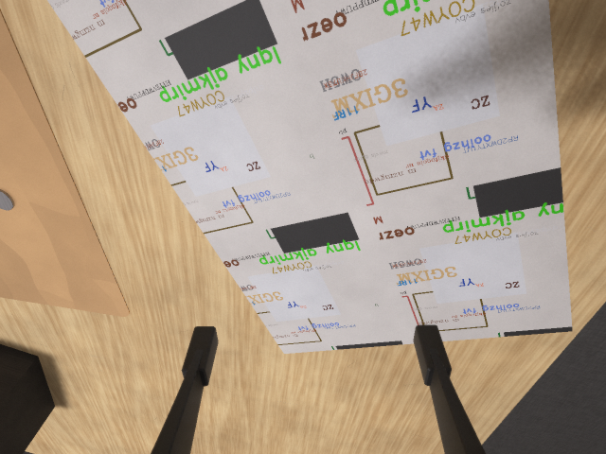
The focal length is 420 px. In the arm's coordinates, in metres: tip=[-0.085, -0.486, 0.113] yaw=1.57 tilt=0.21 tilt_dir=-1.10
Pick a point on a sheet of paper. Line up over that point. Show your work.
Sheet of paper: at (354, 156)
Spot straight below the gripper: (354, 150)
Offset right in the picture ≈ 0.000 m
Offset up in the picture ≈ -0.004 m
Picture right, in the arm's axes = (cos(yaw), sin(yaw)) = (cos(1.57), sin(1.57)) = (0.001, 1.000)
Picture up, in the arm's axes = (-sin(yaw), cos(yaw)) = (-1.000, 0.001)
Move = offset right × picture right + offset up × picture up = 0.000 × (0.001, 1.000) + (-0.004) × (-1.000, 0.001) = (0.004, 0.000) m
New position = tip + move = (-0.085, -0.486) + (0.004, 0.000) = (-0.081, -0.486) m
Distance to move = √(0.004² + 0.000²) = 0.004 m
Lined up before moving (within 0.02 m)? 0.004 < 0.02, so yes
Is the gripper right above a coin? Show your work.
Coin: at (6, 200)
Spot straight below the gripper: (354, 150)
Offset right in the picture ≈ -0.243 m
Offset up in the picture ≈ -0.059 m
Picture right, in the arm's axes = (cos(yaw), sin(yaw)) = (cos(1.57), sin(1.57)) = (0.001, 1.000)
Picture up, in the arm's axes = (-sin(yaw), cos(yaw)) = (-1.000, 0.001)
Move = offset right × picture right + offset up × picture up = -0.243 × (0.001, 1.000) + (-0.059) × (-1.000, 0.001) = (0.059, -0.243) m
New position = tip + move = (-0.085, -0.486) + (0.059, -0.243) = (-0.026, -0.729) m
Distance to move = √(0.059² + (-0.243)²) = 0.250 m
Lined up (within 0.02 m)? 0.250 ≥ 0.02, so no
